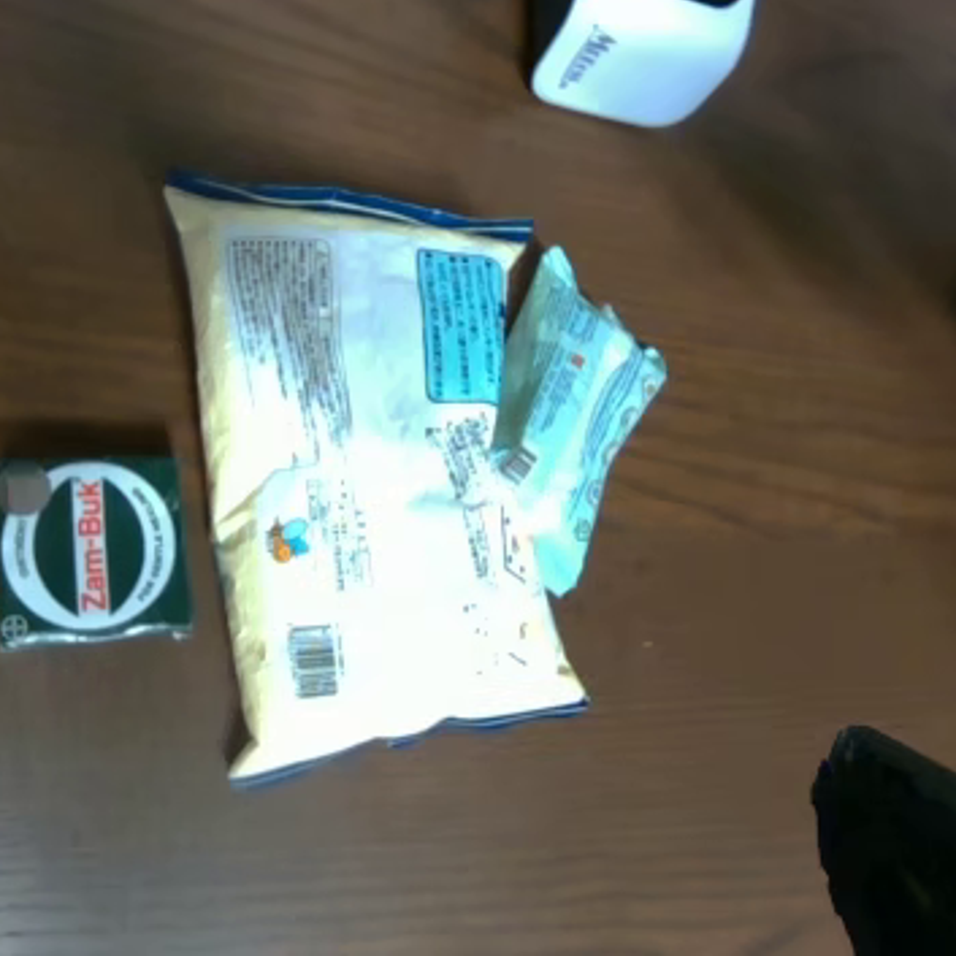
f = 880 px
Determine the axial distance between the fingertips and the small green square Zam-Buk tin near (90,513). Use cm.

18.7 cm in the pointing direction.

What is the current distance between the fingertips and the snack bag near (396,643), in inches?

8.3 in, roughly.

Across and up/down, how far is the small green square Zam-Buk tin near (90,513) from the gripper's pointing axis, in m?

The gripper should go 0.100 m to the left and 0.070 m down.

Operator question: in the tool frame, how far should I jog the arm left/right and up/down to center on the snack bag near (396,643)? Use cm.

The in-plane displacement from the gripper axis to the snack bag near (396,643) amounts to 0.3 cm to the right and 11.6 cm down.

